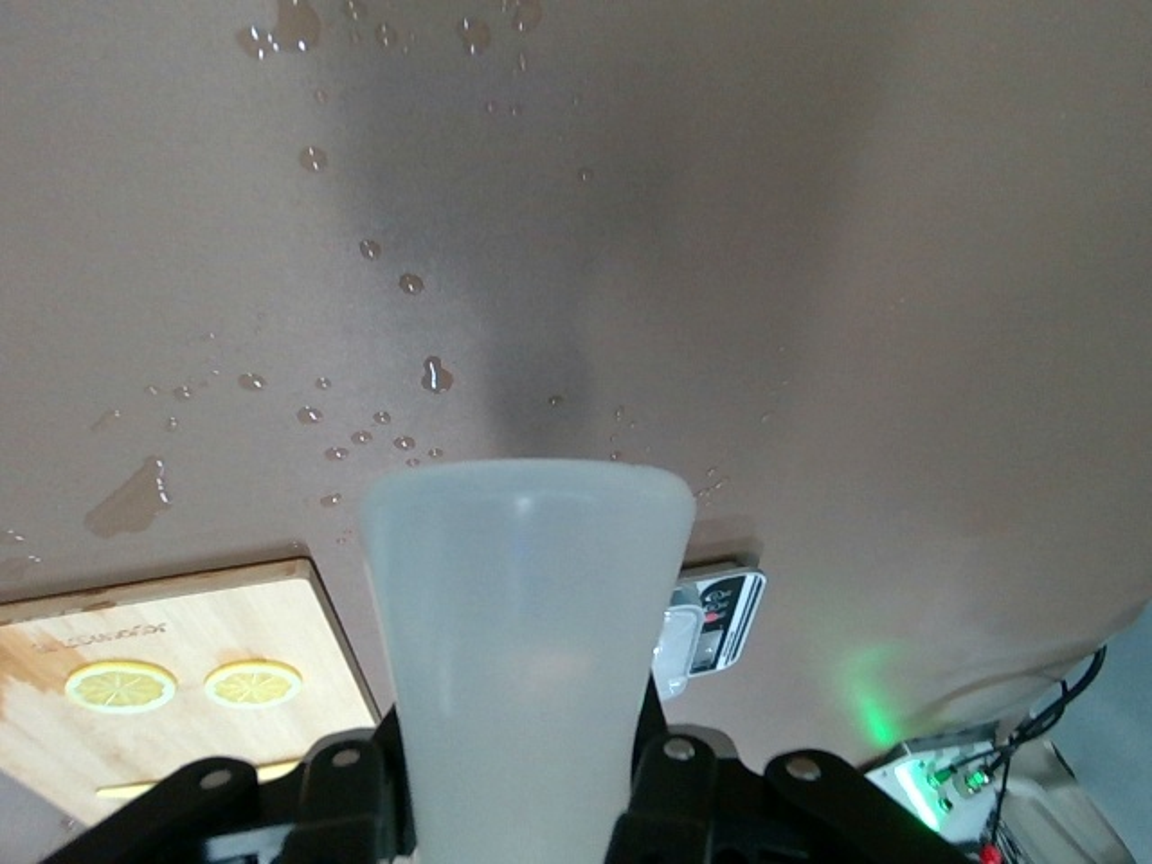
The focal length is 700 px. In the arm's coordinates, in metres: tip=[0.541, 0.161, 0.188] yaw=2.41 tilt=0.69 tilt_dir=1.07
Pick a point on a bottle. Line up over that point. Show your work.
Bottle: pixel (528, 630)
Going straight down, the gripper lands at: (466, 262)
Gap right in the image ≈ -0.001 m
Gap up in the image ≈ 0.041 m, ignoring height (the point only appears below the landing spot because of the viewpoint)
Image right, in the arm's axes = (cos(yaw), sin(yaw)) = (cos(2.41), sin(2.41)) = (-0.744, 0.668)
Image up, in the arm's axes = (-sin(yaw), cos(yaw)) = (-0.668, -0.744)
Move = gap right × image right + gap up × image up = -0.001 × (-0.744, 0.668) + 0.041 × (-0.668, -0.744) = (-0.027, -0.031) m
New position = tip + move = (0.541, 0.161) + (-0.027, -0.031) = (0.514, 0.130) m
Distance to move = √((-0.027)² + (-0.031)²) = 0.041 m
Lined up to begin with (within 0.02 m)? 0.041 ≥ 0.02, so no
